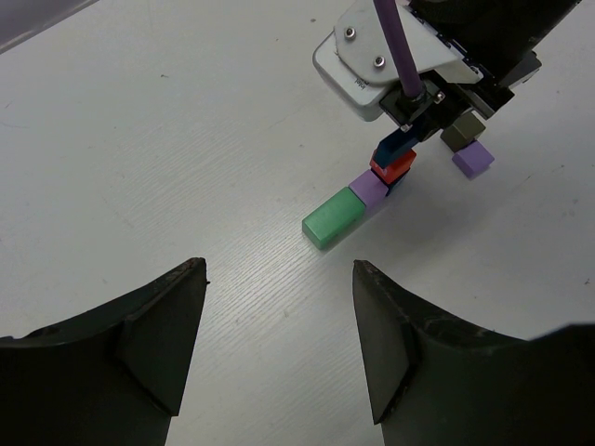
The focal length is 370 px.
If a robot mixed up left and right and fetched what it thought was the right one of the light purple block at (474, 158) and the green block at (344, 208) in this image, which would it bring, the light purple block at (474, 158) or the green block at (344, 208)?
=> The green block.
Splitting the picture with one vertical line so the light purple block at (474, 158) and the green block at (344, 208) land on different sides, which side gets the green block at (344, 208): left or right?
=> Left.
